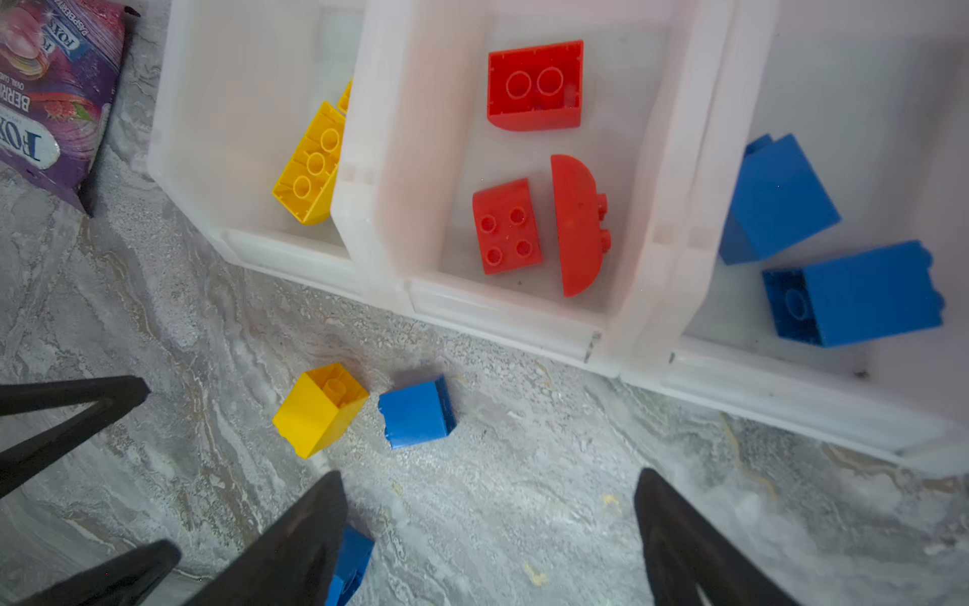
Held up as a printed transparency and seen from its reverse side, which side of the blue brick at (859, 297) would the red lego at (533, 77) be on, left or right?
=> Right.
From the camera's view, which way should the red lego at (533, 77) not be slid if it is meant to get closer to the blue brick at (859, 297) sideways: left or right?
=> Left.
